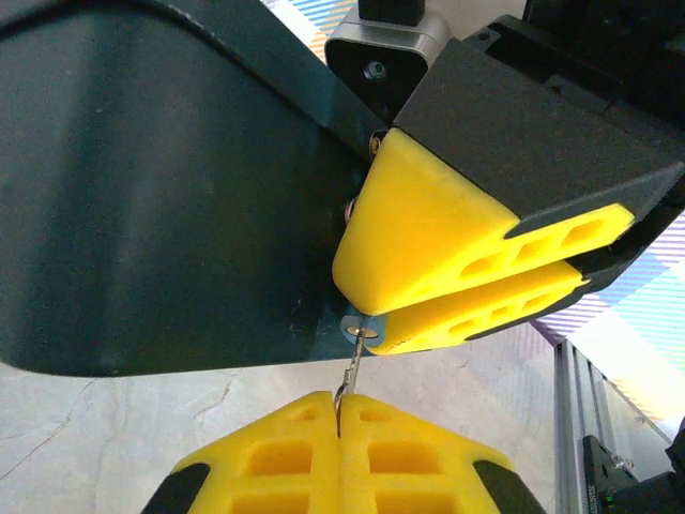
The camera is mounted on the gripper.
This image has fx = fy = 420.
Tell me the distance between the camera and the padlock seen at (x=363, y=331). [centimetres] Number only.
10.0
What's the depth of the dark blue printed box seen at (x=162, y=193) in this frame (centimetres)? Number only.
6.1
Is distance camera to point (x=628, y=212) smaller than 20 cm? (yes/no)
Yes
how far away is point (x=272, y=148) from the camera in this shot
[centimetres] Number only.
8.0
Find the distance between point (x=42, y=306) and the camera. [centimetres] Number only.
5.5
Depth to point (x=538, y=352), please. [centimetres] Number only.
52.6
Would you say point (x=267, y=366) or point (x=474, y=47) is farther from the camera?
point (x=267, y=366)
please estimate depth for point (x=335, y=186)
[centimetres] Number only.
10.1
